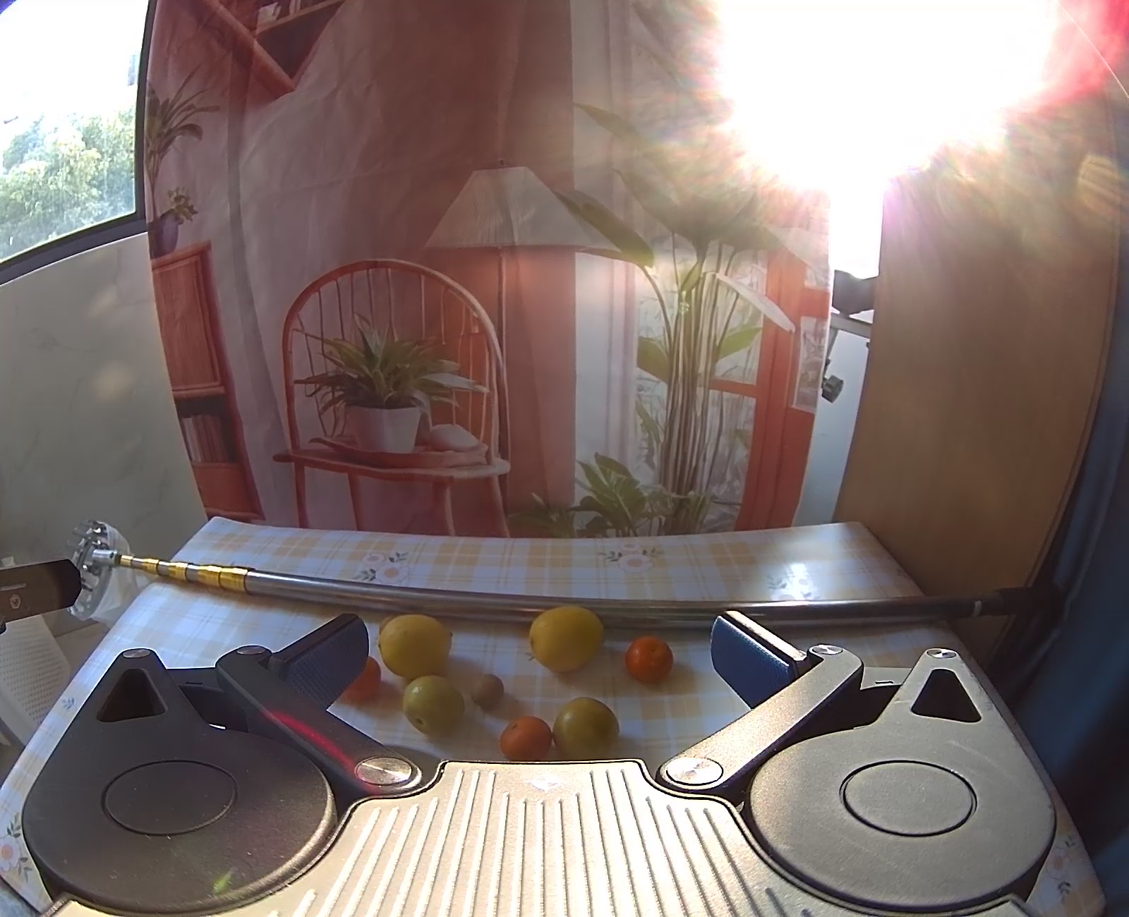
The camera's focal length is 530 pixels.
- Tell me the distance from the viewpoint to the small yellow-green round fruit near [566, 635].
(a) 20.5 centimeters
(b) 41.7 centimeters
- b
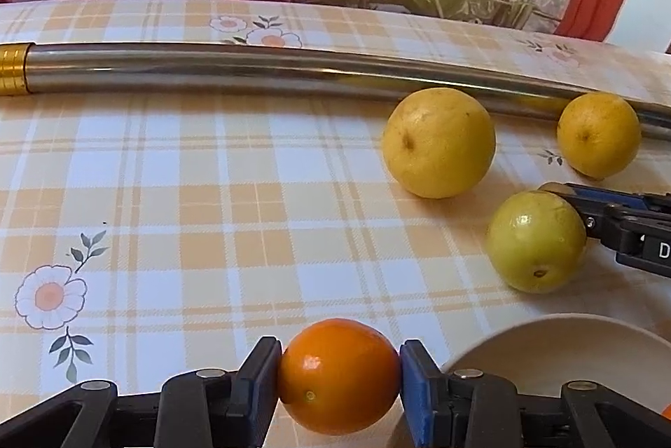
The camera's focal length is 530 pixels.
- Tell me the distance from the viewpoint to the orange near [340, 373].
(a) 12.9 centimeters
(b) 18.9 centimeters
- a
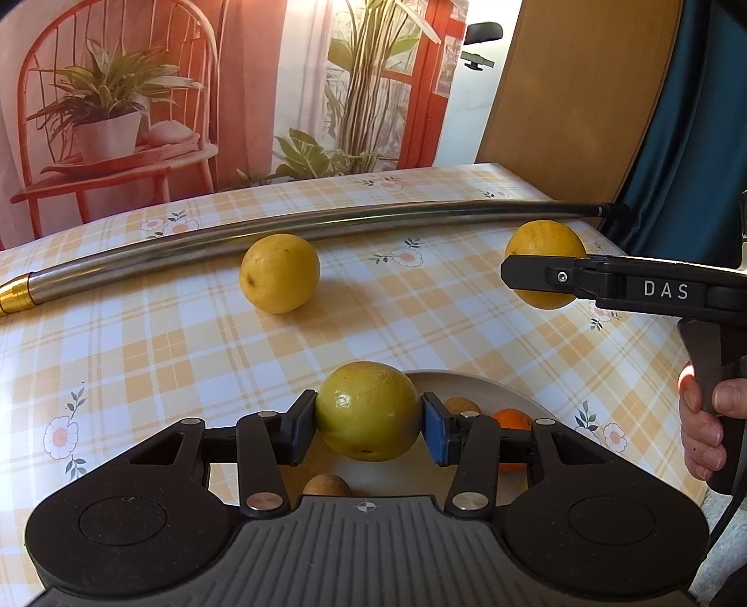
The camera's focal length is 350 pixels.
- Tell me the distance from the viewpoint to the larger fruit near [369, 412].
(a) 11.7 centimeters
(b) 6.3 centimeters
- a
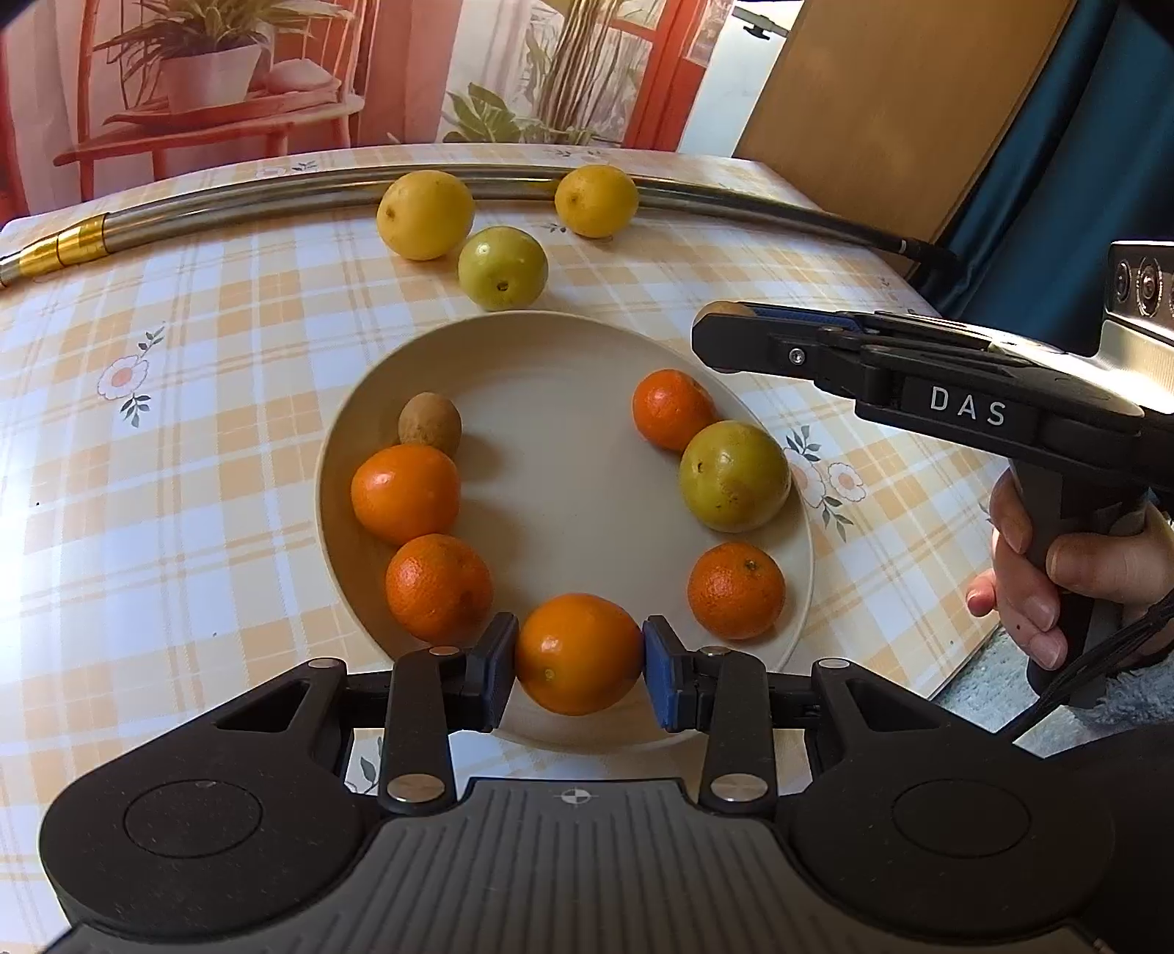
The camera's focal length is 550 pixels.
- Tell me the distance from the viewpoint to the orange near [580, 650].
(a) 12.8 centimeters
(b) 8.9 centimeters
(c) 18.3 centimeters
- a
